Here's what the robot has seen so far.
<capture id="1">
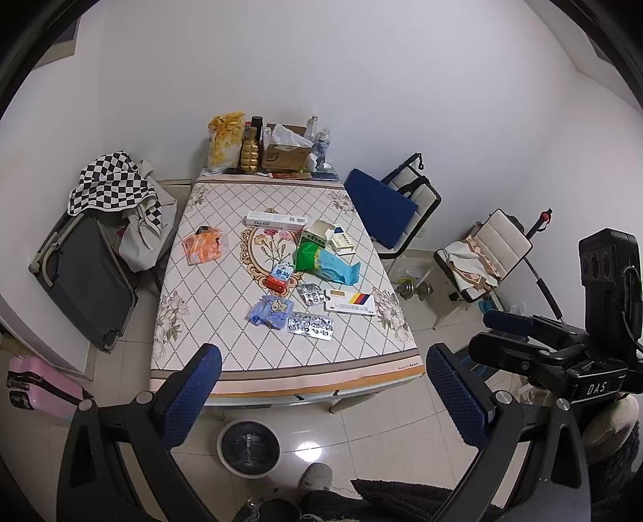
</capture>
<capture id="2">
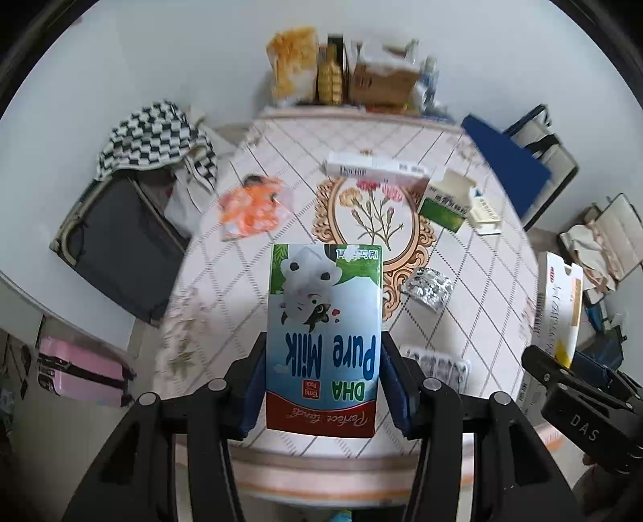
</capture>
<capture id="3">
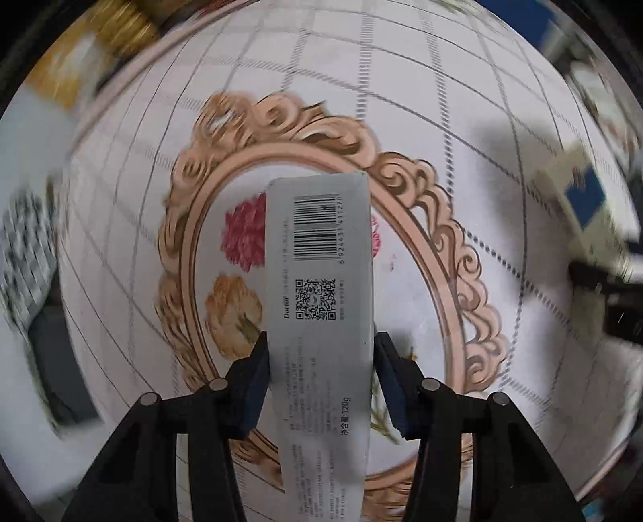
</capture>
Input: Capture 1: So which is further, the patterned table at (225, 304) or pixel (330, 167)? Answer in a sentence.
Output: Pixel (330, 167) is deeper.
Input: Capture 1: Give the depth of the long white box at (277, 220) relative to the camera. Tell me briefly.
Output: Around 79.0cm.
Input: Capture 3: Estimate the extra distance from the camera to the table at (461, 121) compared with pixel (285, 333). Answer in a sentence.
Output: It's 4.1cm farther away.
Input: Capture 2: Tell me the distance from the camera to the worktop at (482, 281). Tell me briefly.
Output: Roughly 33.9cm from the viewpoint.
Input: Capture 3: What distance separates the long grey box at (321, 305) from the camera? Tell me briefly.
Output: 10.0cm from the camera.
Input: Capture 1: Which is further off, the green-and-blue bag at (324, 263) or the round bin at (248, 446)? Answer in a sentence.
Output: The round bin is deeper.
